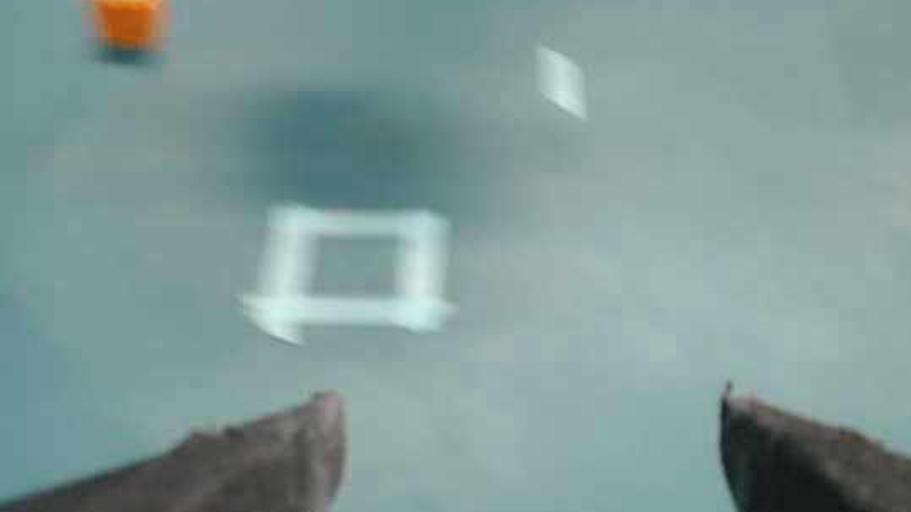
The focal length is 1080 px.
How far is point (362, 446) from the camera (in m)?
0.393
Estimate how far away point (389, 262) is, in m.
0.446
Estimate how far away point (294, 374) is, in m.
0.410
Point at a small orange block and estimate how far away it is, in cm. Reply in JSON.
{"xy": [129, 9], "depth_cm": 49.1}
